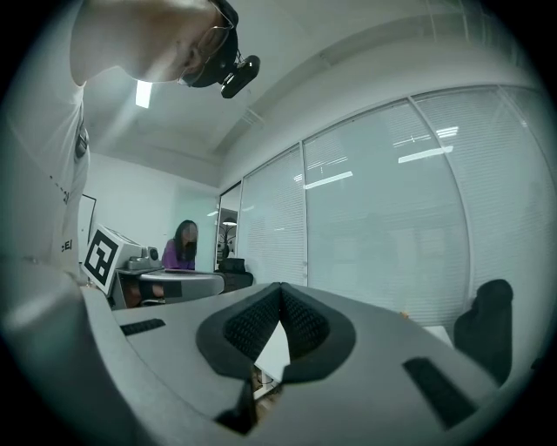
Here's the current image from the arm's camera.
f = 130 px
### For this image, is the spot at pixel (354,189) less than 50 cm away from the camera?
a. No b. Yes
a.

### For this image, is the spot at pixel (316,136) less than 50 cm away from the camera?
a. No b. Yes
a.

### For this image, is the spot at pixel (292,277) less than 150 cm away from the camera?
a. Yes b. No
a.

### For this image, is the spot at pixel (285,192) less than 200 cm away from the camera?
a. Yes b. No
a.

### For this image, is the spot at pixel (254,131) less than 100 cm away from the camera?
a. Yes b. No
b.

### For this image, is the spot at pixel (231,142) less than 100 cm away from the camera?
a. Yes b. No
b.

